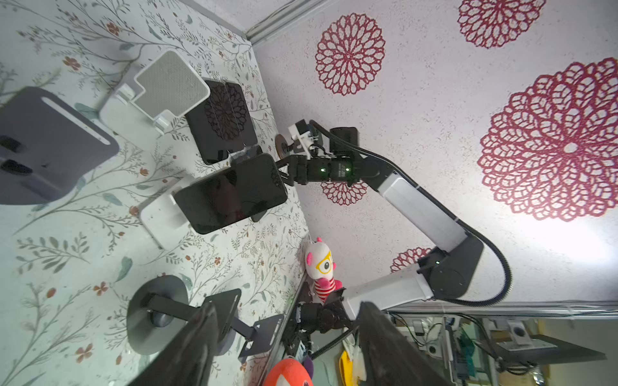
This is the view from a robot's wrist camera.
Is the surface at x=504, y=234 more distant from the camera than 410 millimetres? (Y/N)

Y

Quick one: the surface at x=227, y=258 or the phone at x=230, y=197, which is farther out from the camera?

the surface at x=227, y=258

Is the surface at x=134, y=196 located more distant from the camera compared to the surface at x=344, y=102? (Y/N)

N

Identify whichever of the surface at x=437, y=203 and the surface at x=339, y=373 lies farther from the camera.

the surface at x=339, y=373

